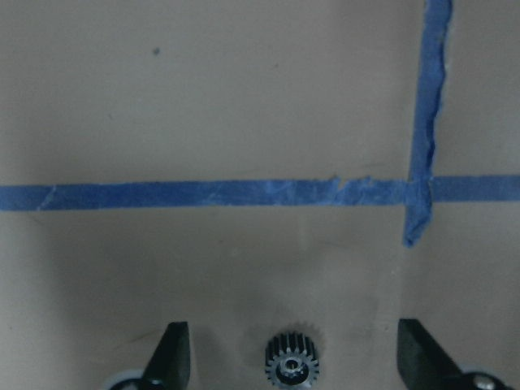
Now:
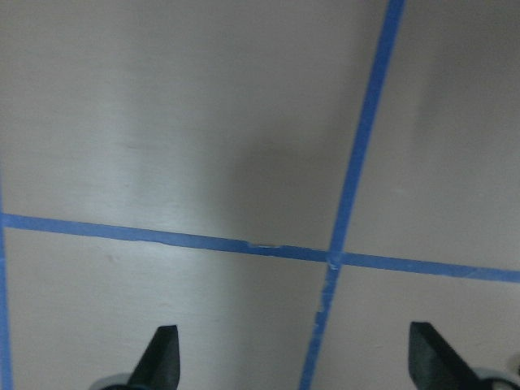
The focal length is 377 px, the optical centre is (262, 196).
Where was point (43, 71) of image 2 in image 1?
out of view
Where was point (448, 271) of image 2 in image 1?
[2, 202]
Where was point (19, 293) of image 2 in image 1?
out of view
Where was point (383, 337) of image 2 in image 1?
out of view
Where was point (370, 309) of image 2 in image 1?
out of view
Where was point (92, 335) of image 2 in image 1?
out of view
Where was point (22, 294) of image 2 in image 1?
out of view
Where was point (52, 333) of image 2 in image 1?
out of view
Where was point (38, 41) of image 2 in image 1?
out of view
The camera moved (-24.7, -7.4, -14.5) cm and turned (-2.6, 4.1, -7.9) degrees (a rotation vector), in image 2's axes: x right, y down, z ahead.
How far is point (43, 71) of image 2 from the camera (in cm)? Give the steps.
Same point in image 1: out of view, so can't triangulate
Depth ~ 23.2 cm
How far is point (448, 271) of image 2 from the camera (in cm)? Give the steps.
Same point in image 1: (2, 202)
Lens distortion: small
With the camera's turn undone = (2, 202) rotated by (2.6, -4.1, 7.9) degrees = (-38, 145)
Parallax in x = -38 - 448 = -486 px
Pixels from centre = -38 - 262 = -300 px
Depth = (focal length * move right - pixels from centre * move ahead) / parallax = (377 * (-24.7) - (-300) * (-14.5)) / (-486) = (-9311.9 - 4350) / (-486) = -13661.9 / (-486) = 28.1 cm
